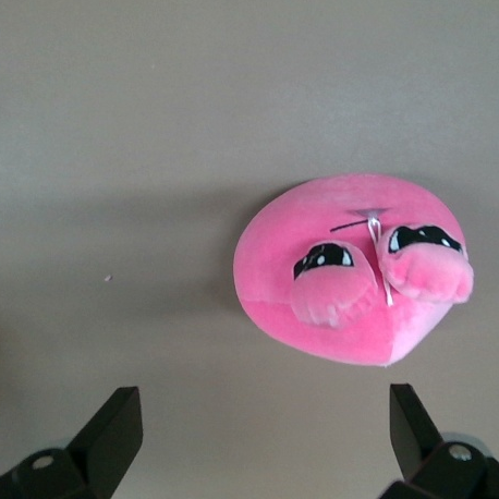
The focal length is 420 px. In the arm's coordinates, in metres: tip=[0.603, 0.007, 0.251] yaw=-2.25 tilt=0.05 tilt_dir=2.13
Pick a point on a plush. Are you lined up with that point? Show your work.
Plush: pixel (350, 265)
Where the gripper would land: (279, 293)
Error right in the image ≈ 0.042 m
Error up in the image ≈ 0.033 m
Image right, in the arm's axes = (cos(yaw), sin(yaw)) = (cos(-2.25), sin(-2.25)) = (-0.628, -0.778)
Image up, in the arm's axes = (-sin(yaw), cos(yaw)) = (0.778, -0.628)
Move = error right * image right + error up * image up = 0.042 * (-0.628, -0.778) + 0.033 * (0.778, -0.628) = (-0.001, -0.053) m
Target = tip + move = (0.603, 0.007) + (-0.001, -0.053) = (0.602, -0.046) m
Length of the move = sqrt((-0.001)^2 + (-0.053)^2) = 0.053 m
Lined up (within 0.02 m)? 0.053 >= 0.02, so no
